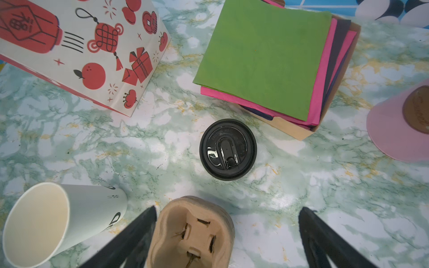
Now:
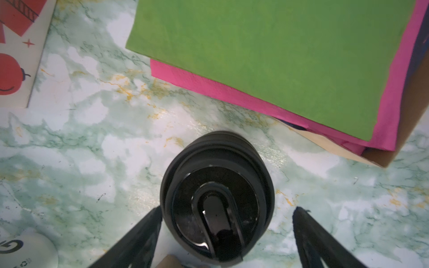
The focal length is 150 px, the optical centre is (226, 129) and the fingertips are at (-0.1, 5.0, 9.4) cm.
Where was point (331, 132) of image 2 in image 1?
[285, 117]
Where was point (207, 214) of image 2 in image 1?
[222, 149]
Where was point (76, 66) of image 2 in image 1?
[158, 97]
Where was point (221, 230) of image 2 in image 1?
[229, 157]
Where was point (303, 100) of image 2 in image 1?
[268, 101]
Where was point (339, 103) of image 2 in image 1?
[287, 102]
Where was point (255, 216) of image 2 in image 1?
[245, 151]
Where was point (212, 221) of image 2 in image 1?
[224, 152]
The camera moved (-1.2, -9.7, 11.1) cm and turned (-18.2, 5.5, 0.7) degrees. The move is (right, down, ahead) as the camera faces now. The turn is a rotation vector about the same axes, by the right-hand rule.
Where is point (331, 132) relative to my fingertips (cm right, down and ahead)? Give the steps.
Same point in image 1: (285, 117)
Lens distortion: small
With the camera's turn undone = (285, 117) rotated by (18.2, -5.5, -0.7) degrees = (272, 67)
Shift in y = 67 - 132 = -65 px
Pixels from centre = 67 - 129 = -62 px
Depth = (focal length · move down - pixels from centre · move ahead) / shift = (150 · (-9.7) - (-62) · 11.1) / (-65) = (-1455 - (-688.2)) / (-65) = -766.8 / (-65) = 11.8 cm
Right of the camera = (x - centre x) · depth / focal length = (331 - 226) · 11.8 / 150 = 8.3 cm
Down from the camera = (y - centre y) · depth / focal length = (132 - 129) · 11.8 / 150 = 0.2 cm
From the fingertips = (right, down, depth) - fingertips = (8.3, 0.2, 11.8) - (-0.1, 5.0, 9.4) = (8.4, -4.8, 2.4) cm
Would closing now pinch that exact spot? no
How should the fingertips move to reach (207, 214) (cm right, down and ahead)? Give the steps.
Same point in image 1: (222, 149)
Lens distortion: small
With the camera's turn undone = (222, 149) rotated by (18.2, -5.5, -0.7) degrees = (207, 101)
Shift in y = 101 - 214 = -113 px
Pixels from centre = 101 - 129 = -28 px
Depth = (focal length · move down - pixels from centre · move ahead) / shift = (150 · (-9.7) - (-28) · 11.1) / (-113) = (-1455 - (-310.8)) / (-113) = -1144.2 / (-113) = 10.1 cm
Right of the camera ≈ -1.3 cm
Down from the camera ≈ 5.3 cm
From the fingertips = (right, down, depth) - fingertips = (-1.3, 5.3, 10.1) - (-0.1, 5.0, 9.4) = (-1.2, 0.3, 0.7) cm
Would closing now pinch that exact spot? maybe
